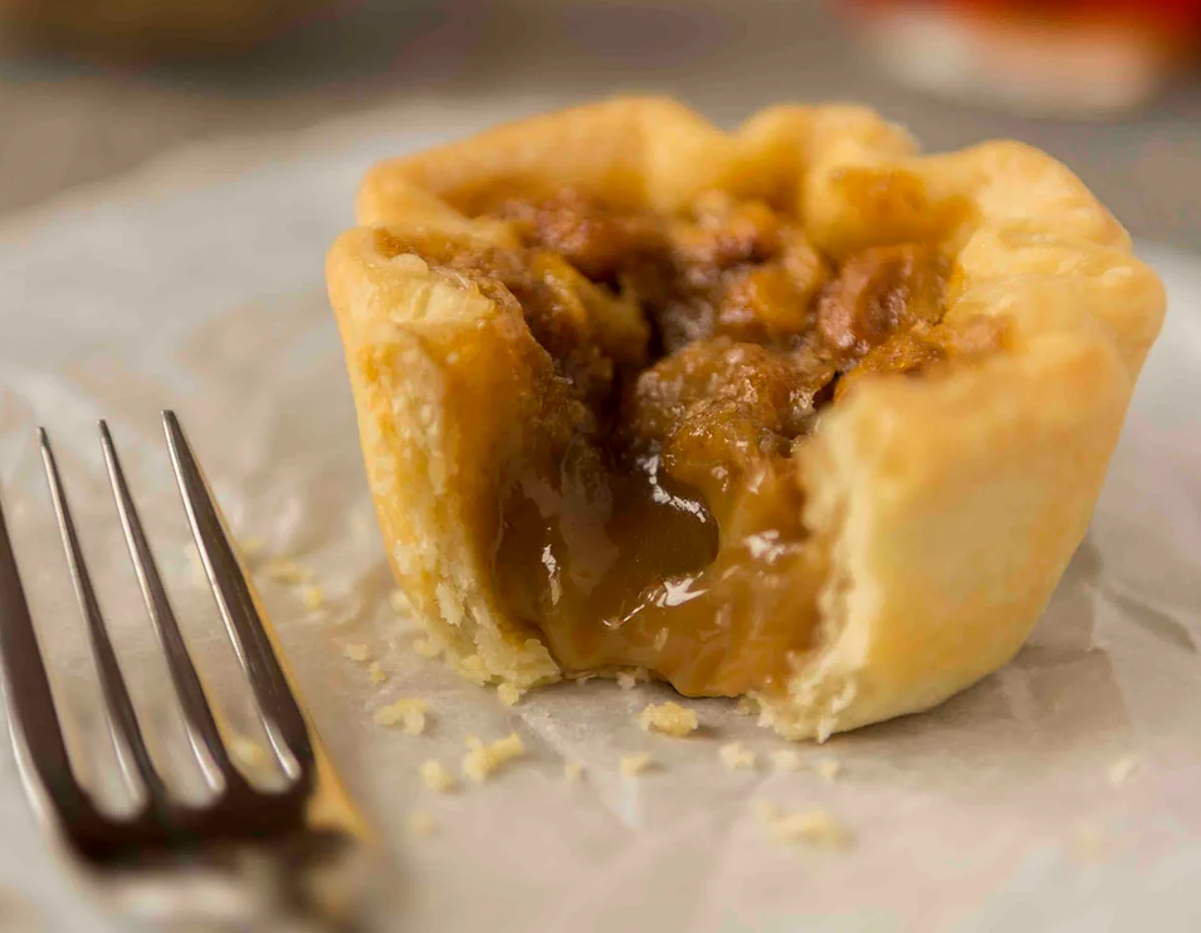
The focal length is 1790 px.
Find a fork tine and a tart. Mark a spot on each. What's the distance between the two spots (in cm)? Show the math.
Fork tine: pixel (98, 636), depth ≈ 14.4 cm
Tart: pixel (736, 400), depth ≈ 15.5 cm
Gap across the image ≈ 5.6 cm
Depth gap = 15.5 - 14.4 = 1.1 cm
Total distance = √(gap across the image² + depth gap²) = √(5.6² + 1.1²) = 5.7 cm
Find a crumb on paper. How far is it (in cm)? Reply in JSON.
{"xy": [802, 826], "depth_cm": 14.0}
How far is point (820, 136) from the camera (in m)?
0.18
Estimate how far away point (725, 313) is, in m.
0.17
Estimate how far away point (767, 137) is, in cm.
18.3
